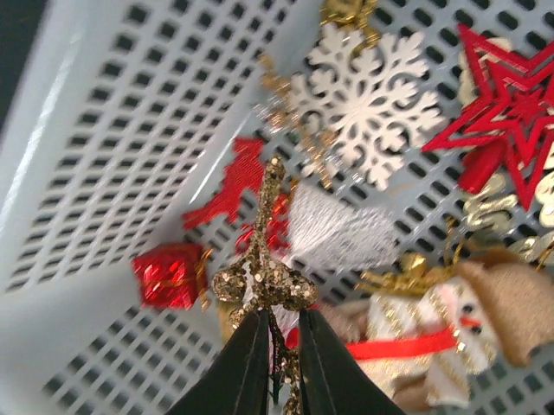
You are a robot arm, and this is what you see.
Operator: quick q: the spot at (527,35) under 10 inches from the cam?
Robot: Yep
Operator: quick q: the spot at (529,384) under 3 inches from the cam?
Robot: Nope
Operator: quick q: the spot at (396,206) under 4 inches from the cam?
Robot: Nope
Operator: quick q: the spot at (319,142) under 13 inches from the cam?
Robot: Yep
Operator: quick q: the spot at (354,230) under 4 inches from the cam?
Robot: Nope
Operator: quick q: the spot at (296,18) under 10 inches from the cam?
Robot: Yep
